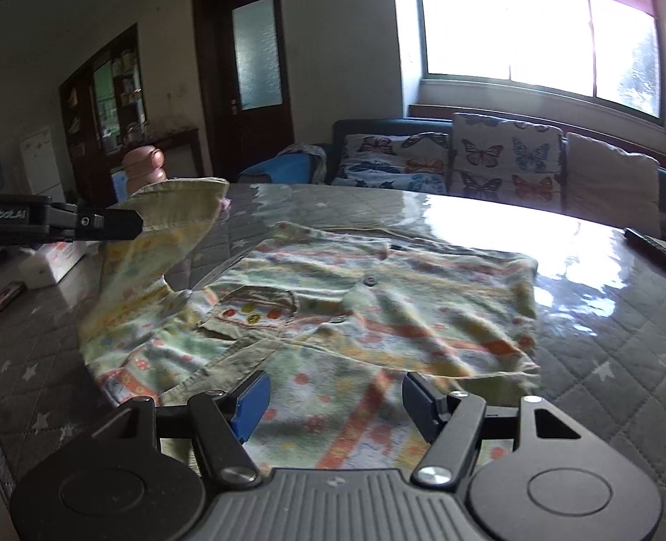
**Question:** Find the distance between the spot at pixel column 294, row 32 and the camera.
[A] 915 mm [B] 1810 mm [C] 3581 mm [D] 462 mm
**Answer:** B

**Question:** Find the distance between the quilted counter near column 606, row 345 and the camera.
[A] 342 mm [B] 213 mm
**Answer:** B

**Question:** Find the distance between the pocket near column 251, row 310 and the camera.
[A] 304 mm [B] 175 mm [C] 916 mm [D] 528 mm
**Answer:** A

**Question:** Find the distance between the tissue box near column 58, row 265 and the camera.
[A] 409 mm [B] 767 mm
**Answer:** A

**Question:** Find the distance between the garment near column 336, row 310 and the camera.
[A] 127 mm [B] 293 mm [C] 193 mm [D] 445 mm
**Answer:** B

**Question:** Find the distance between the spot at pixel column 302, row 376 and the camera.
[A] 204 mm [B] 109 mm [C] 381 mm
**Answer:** A

